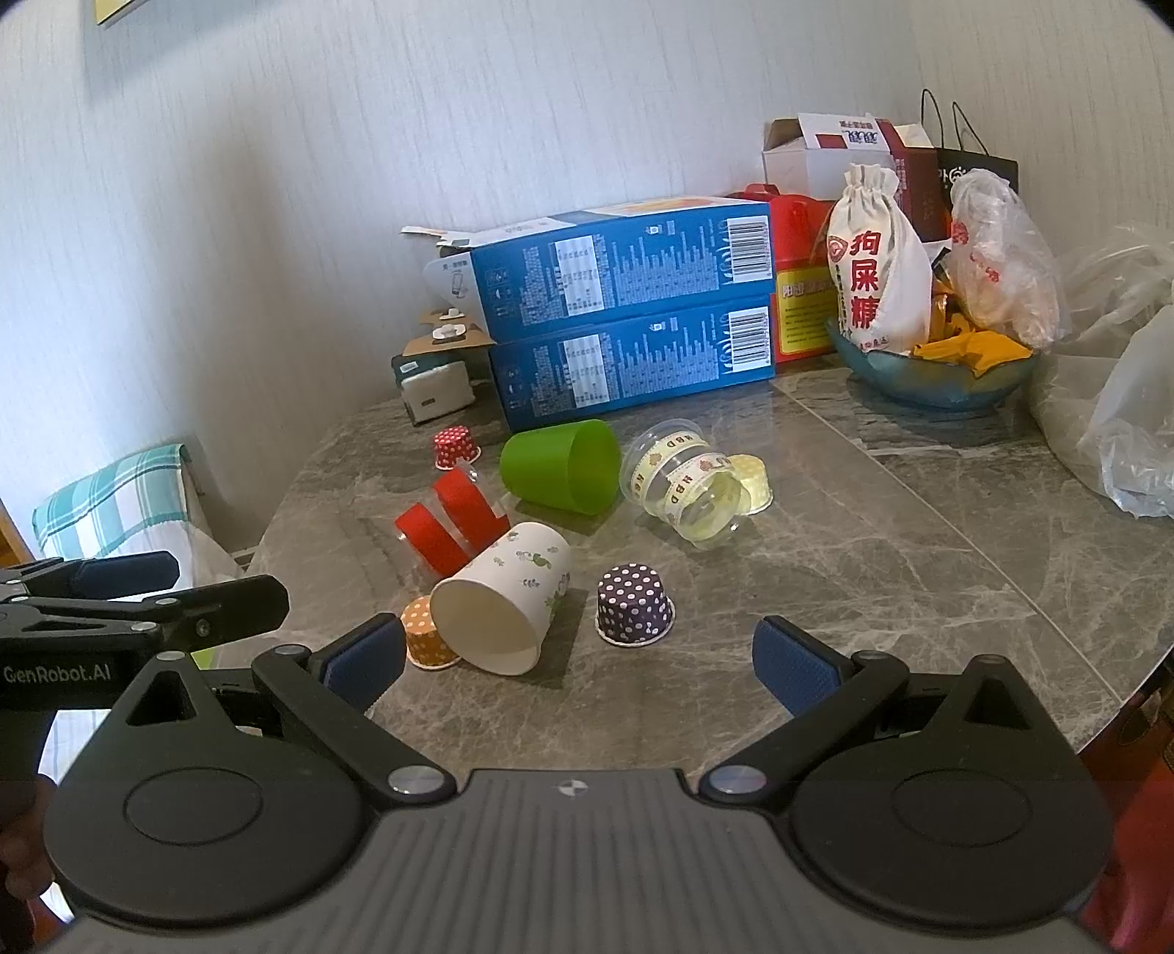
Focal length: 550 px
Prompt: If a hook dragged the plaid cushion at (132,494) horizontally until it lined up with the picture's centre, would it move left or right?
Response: right

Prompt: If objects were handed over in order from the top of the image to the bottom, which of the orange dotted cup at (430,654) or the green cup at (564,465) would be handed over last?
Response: the orange dotted cup

